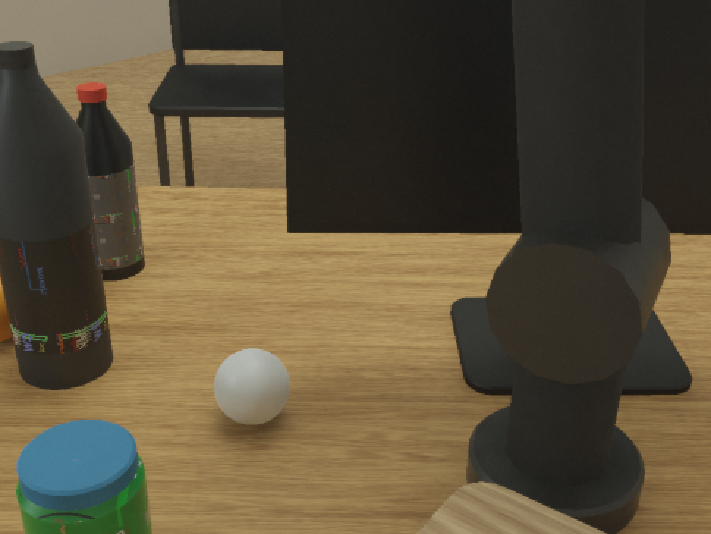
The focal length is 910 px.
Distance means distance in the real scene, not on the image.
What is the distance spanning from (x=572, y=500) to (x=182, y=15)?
7.760 ft

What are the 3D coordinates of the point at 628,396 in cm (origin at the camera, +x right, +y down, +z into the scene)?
(25.7, 12.2, 85.5)

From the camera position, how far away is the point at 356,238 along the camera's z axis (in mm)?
1139

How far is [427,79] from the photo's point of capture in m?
0.789

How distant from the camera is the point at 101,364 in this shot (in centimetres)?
87.1

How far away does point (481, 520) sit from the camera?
0.506 metres

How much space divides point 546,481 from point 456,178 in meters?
0.286

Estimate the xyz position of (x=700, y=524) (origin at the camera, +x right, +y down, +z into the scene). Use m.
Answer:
(0.270, 0.201, 0.710)

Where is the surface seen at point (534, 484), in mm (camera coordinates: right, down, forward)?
(137, 167, 697)

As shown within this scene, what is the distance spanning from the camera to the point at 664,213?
2.805ft

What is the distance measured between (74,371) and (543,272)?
468 mm

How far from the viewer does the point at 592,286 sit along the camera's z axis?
1.936ft

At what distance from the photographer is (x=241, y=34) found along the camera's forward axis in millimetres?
2775

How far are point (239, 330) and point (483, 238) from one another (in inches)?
14.05

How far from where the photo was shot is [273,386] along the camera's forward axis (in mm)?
781

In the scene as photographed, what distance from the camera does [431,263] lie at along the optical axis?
1084 mm
